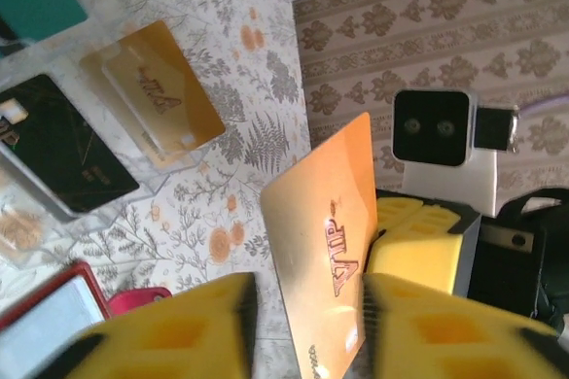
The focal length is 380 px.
Aligning the TCP with the gold card seen at (147, 82) requires a shift to the left.
From the look of it, the gold card seen at (147, 82) is 0.232 m from the camera.
With respect to the gripper tips, the lateral displacement of the black card seen at (43, 128) is 0.144 m to the left.
